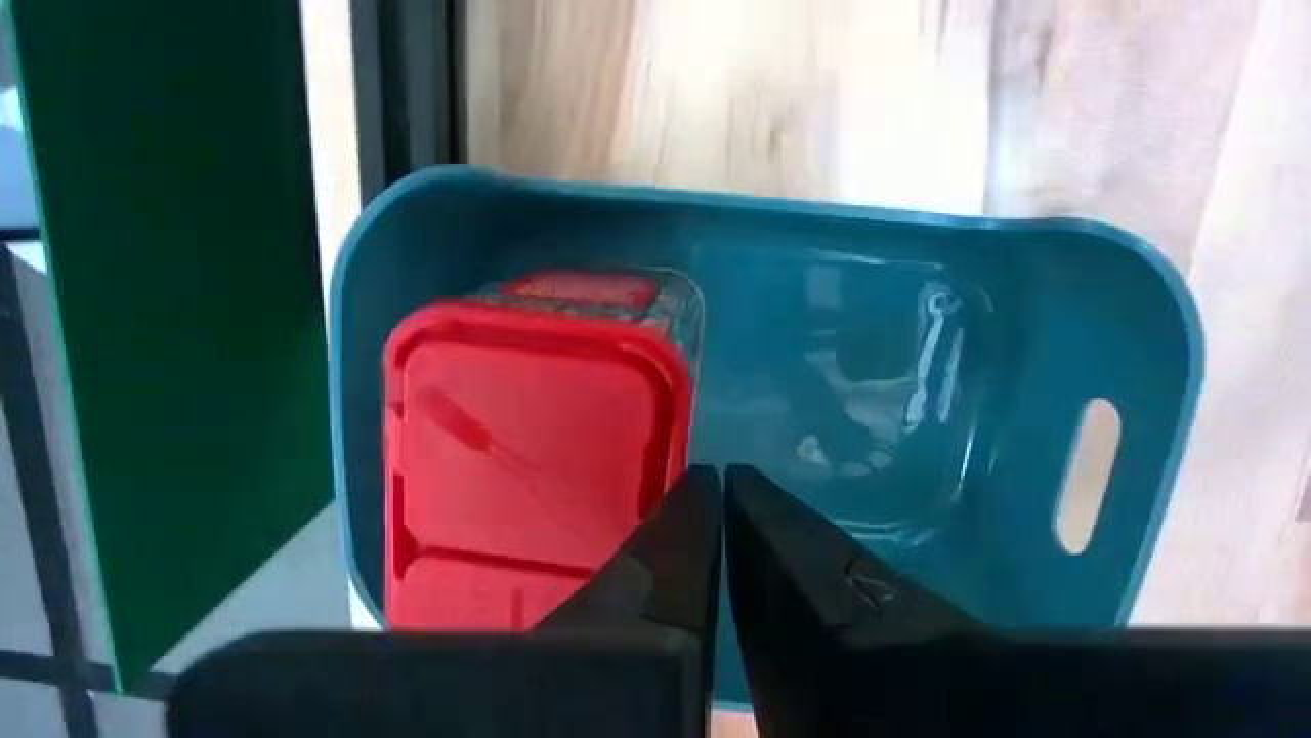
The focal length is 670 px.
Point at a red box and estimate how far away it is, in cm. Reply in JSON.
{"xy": [537, 476], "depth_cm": 10.1}
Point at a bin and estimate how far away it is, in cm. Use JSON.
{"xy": [1148, 390], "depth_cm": 11.9}
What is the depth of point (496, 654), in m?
0.035
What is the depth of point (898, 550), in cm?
18.0
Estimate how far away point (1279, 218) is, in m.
0.160
